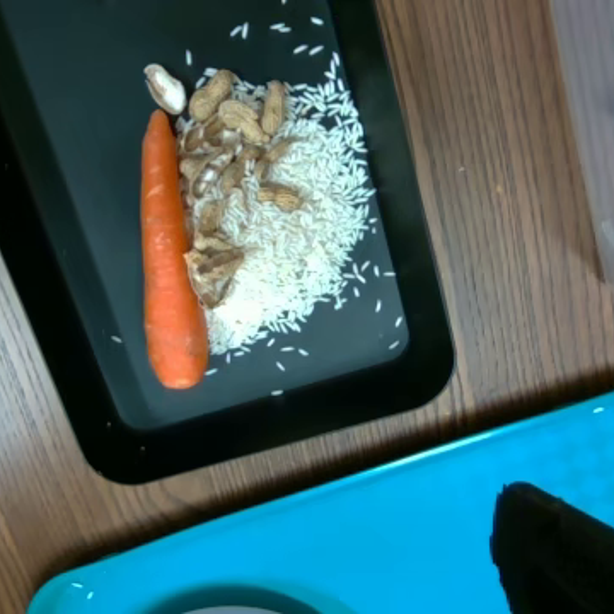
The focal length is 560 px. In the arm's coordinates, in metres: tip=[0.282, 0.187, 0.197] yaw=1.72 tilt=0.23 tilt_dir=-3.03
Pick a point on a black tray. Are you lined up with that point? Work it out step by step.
Black tray: at (34, 62)
Spot straight below the gripper: (227, 296)
Offset right in the image ≈ -0.095 m
Offset up in the image ≈ 0.109 m
Image right, in the arm's axes = (cos(yaw), sin(yaw)) = (cos(1.72), sin(1.72)) = (-0.149, 0.989)
Image up, in the arm's axes = (-sin(yaw), cos(yaw)) = (-0.989, -0.149)
Move = offset right × image right + offset up × image up = -0.095 × (-0.149, 0.989) + 0.109 × (-0.989, -0.149) = (-0.094, -0.110) m
Goal = tip + move = (0.282, 0.187) + (-0.094, -0.110) = (0.188, 0.077) m
Distance to move = √((-0.094)² + (-0.110)²) = 0.145 m
Lined up (within 0.02 m)? 0.145 ≥ 0.02, so no
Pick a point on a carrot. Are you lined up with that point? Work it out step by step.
Carrot: at (174, 324)
Spot straight below the gripper: (227, 296)
Offset right in the image ≈ -0.025 m
Offset up in the image ≈ -0.014 m
Image right, in the arm's axes = (cos(yaw), sin(yaw)) = (cos(1.72), sin(1.72)) = (-0.149, 0.989)
Image up, in the arm's axes = (-sin(yaw), cos(yaw)) = (-0.989, -0.149)
Move = offset right × image right + offset up × image up = -0.025 × (-0.149, 0.989) + (-0.014) × (-0.989, -0.149) = (0.018, -0.023) m
Goal = tip + move = (0.282, 0.187) + (0.018, -0.023) = (0.300, 0.164) m
Distance to move = √(0.018² + (-0.023)²) = 0.029 m
Lined up (within 0.02 m)? 0.029 ≥ 0.02, so no
